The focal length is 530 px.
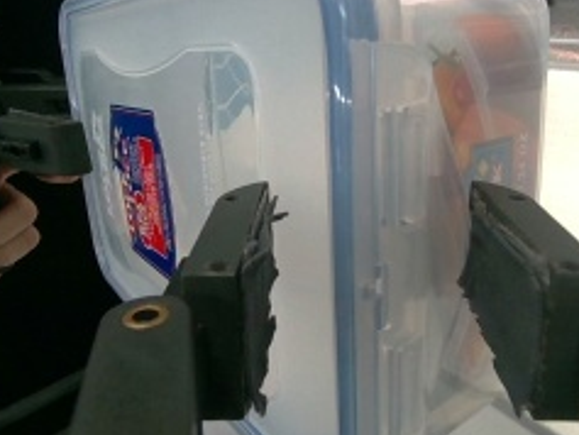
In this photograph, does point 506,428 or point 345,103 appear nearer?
point 345,103

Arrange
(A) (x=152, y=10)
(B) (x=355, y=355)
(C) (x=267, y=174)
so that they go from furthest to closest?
(A) (x=152, y=10) > (C) (x=267, y=174) > (B) (x=355, y=355)

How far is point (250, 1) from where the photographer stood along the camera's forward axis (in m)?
0.106

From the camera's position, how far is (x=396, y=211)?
0.296 ft

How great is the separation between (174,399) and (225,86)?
9.6 cm

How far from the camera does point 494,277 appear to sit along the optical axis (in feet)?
0.279

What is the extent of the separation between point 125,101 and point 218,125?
0.257 feet

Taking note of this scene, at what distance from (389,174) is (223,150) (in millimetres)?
74

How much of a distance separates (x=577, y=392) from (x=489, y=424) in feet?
0.975

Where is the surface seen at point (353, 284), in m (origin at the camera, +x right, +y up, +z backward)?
(0.011, -0.011, -0.091)

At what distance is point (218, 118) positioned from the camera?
148 mm

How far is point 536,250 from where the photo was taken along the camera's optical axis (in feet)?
0.243

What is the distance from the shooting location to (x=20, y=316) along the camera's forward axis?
3.979ft

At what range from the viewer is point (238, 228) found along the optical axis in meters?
0.084

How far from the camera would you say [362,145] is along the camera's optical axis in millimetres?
84

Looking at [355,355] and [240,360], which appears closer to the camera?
[240,360]

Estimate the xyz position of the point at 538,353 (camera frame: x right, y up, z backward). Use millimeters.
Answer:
(34, -19, -71)

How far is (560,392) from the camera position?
0.073 meters

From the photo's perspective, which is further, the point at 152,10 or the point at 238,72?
the point at 152,10

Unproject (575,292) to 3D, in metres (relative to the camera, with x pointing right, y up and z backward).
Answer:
(0.038, -0.010, -0.068)

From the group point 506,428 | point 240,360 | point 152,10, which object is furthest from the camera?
point 506,428

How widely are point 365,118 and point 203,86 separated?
3.21 inches

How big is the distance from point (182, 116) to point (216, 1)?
0.179ft
